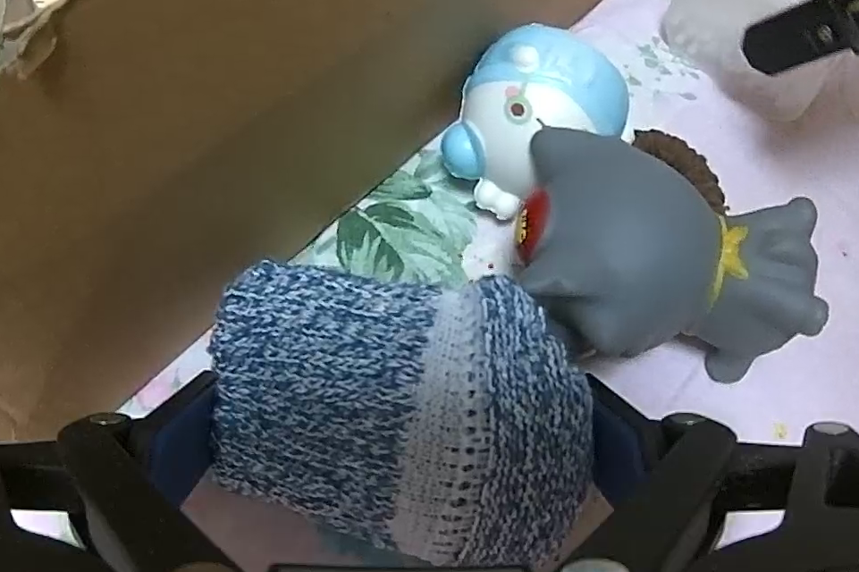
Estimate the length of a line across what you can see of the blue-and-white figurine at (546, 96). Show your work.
Physical span: about 5.2 cm
Opposite edges: (448, 169), (603, 54)
Span in pixels = sqrt((603 - 448)^2 + (169 - 54)^2) = 193 px
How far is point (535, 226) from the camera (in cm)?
14.4
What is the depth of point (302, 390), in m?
0.118
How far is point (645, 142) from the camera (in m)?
0.189
